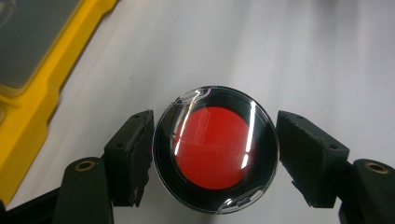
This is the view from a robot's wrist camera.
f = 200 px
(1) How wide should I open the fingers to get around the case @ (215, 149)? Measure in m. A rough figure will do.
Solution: 0.05 meters
